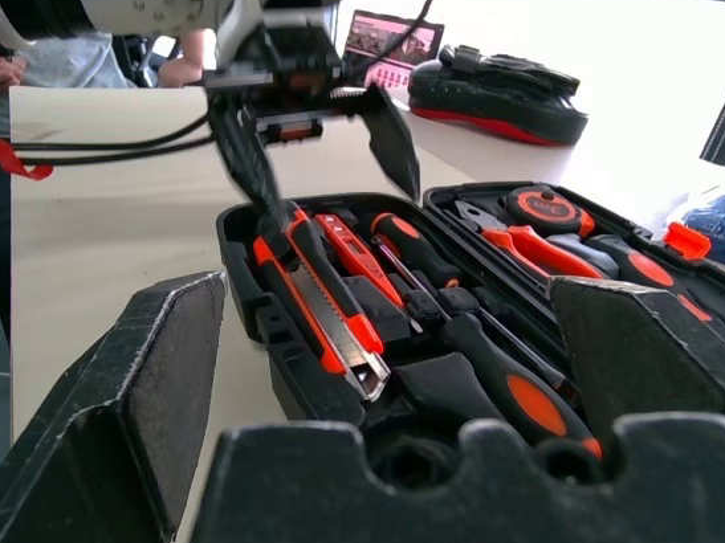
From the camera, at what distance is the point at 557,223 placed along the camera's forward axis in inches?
14.71

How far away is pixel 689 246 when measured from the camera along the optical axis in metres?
0.349

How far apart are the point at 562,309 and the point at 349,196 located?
0.817ft

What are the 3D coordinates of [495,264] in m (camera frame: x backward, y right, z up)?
(-0.306, 0.077, 0.004)

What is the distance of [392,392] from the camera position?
217mm

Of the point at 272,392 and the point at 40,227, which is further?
the point at 40,227

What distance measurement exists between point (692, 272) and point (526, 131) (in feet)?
1.173

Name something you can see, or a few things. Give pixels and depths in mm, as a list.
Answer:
- utility knife (326,310): 243 mm

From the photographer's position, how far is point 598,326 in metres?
0.086

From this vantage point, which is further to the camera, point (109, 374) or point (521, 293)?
point (521, 293)

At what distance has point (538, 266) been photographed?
13.10 inches

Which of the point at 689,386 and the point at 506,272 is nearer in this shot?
the point at 689,386

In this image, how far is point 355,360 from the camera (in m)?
0.218

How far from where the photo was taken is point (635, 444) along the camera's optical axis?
2.02 inches

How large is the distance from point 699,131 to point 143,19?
1.191m

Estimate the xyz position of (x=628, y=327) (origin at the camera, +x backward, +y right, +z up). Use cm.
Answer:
(-7.7, 3.9, -0.8)

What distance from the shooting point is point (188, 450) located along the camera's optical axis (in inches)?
2.97

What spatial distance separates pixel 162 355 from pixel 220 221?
22.6 cm
